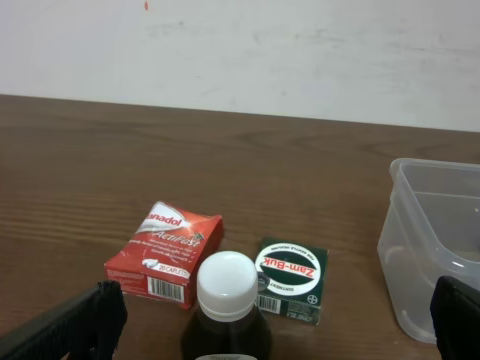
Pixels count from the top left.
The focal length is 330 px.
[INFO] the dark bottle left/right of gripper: left
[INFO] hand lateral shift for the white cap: left by 21 millimetres
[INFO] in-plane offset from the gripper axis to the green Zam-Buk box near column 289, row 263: right by 17 millimetres and down by 115 millimetres
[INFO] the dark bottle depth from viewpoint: 165 millimetres
